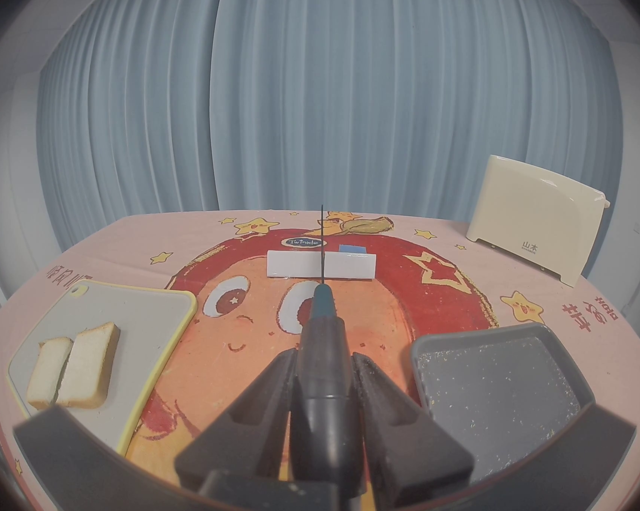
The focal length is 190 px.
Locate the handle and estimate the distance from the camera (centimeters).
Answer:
[325, 356], 6.8 centimeters

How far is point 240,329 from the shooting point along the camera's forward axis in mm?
145

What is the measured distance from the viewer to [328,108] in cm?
69.6

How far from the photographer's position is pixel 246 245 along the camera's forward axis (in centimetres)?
27.4

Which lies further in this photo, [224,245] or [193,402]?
[224,245]

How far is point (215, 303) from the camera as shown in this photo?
0.17 m

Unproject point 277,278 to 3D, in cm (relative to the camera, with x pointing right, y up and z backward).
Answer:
(-4.5, -2.4, -20.4)

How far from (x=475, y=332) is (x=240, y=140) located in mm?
1015

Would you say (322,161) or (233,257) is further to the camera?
(322,161)

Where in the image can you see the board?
[148,320]

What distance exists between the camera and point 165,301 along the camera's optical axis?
16.1cm

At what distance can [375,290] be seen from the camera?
187 millimetres

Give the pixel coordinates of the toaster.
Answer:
[540,215]

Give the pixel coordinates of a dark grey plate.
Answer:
(502,388)

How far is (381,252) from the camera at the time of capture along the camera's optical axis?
0.26 meters

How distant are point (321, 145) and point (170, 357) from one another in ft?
2.84

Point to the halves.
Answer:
[76,364]

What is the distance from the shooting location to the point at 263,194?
2.916 feet

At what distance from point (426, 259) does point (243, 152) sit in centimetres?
89.4

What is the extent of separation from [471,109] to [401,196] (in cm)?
54.3

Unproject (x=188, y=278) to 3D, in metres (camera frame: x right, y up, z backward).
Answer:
(-0.153, -0.026, -0.201)

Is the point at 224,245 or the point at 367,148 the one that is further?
the point at 367,148
